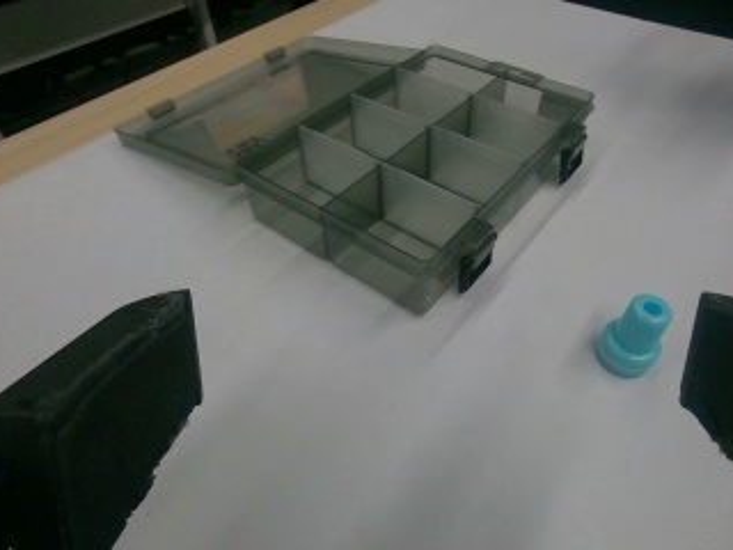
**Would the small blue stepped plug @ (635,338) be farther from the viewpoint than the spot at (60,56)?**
No.

